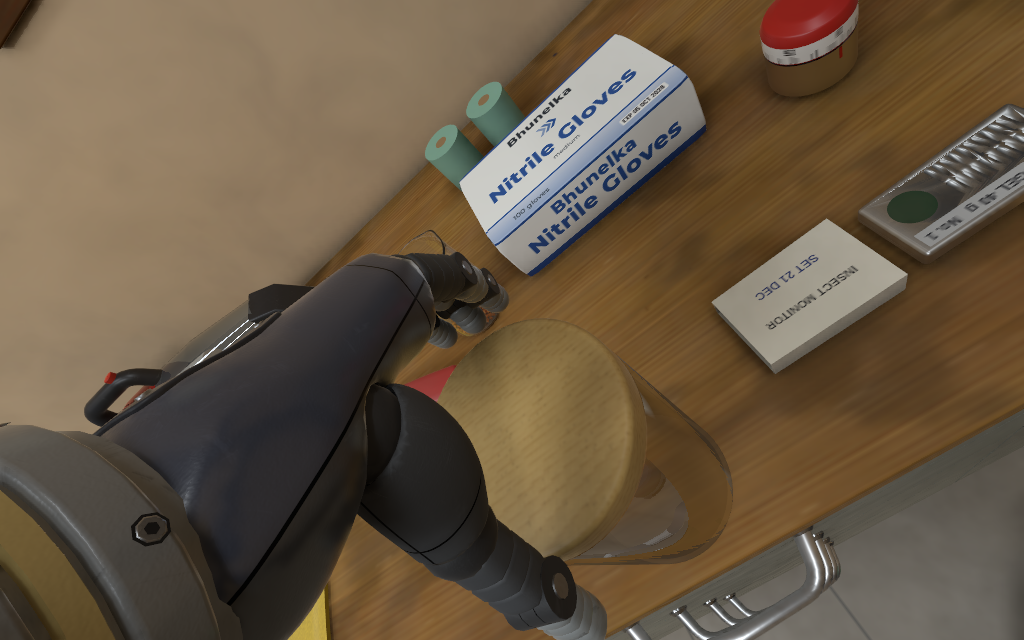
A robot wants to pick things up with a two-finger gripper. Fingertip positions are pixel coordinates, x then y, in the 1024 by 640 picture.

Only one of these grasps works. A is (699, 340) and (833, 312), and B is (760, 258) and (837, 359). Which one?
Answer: B

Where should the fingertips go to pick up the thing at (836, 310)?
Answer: [[759, 262], [852, 344]]

